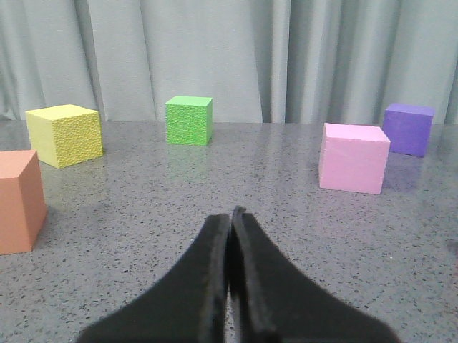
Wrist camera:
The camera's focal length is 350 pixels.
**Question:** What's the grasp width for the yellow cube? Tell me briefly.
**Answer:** Approximately 0.085 metres.

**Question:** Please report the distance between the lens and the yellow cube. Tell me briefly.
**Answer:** 0.413 metres or so.

